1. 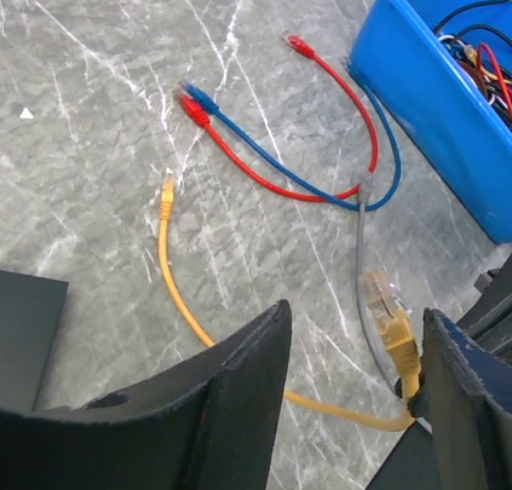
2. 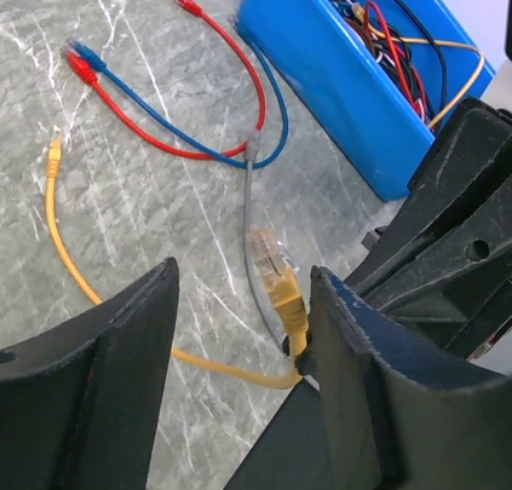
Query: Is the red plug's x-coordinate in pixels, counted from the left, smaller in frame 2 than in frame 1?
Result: Yes.
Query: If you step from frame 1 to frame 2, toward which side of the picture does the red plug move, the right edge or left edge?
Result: Left edge.
